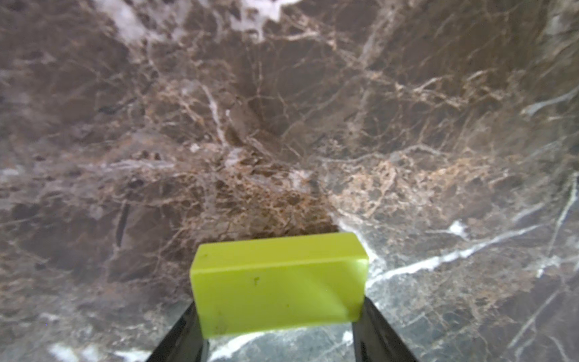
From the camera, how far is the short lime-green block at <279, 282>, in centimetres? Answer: about 7.9 centimetres
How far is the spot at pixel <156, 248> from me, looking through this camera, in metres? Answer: about 0.085 metres
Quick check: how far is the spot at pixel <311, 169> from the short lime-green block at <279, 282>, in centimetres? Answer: about 4.1 centimetres
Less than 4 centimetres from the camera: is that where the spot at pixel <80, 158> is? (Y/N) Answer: N
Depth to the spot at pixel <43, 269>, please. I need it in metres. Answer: about 0.079 metres
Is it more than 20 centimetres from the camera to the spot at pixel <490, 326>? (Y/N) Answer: N
